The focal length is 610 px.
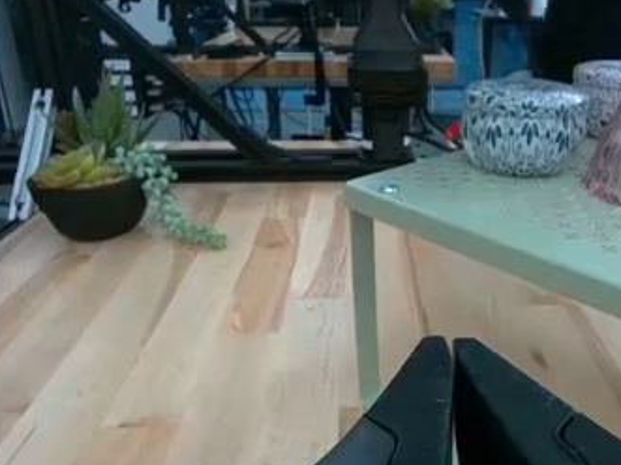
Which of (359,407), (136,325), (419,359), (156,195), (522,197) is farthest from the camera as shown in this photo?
(156,195)

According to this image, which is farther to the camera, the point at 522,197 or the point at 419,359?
the point at 522,197

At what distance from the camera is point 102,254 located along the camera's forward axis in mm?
568

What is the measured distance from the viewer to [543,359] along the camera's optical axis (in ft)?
1.231

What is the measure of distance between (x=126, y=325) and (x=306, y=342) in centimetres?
13.2

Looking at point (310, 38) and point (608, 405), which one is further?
point (310, 38)

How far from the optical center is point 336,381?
37.4cm

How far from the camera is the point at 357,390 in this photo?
1.195 feet

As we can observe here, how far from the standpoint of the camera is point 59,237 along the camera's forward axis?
61.1 centimetres

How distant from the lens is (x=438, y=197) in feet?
0.884

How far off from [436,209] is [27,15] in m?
0.590

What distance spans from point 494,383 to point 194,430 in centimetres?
29.0

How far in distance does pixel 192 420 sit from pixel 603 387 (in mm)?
241

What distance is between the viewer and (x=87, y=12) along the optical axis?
70.4 centimetres

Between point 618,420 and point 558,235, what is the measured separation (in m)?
0.158

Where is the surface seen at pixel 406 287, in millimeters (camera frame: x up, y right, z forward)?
(-44, 76, 477)

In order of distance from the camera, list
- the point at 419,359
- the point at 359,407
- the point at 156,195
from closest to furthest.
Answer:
the point at 419,359 → the point at 359,407 → the point at 156,195

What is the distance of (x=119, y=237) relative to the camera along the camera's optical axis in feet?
1.974

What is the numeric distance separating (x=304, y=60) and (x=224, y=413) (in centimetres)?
142.7

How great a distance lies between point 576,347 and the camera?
383mm

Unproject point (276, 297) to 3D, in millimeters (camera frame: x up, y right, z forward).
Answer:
(-50, -24, 478)

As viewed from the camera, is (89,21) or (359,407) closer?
(359,407)

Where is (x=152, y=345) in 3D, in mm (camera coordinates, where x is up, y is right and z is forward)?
(-76, -103, 425)
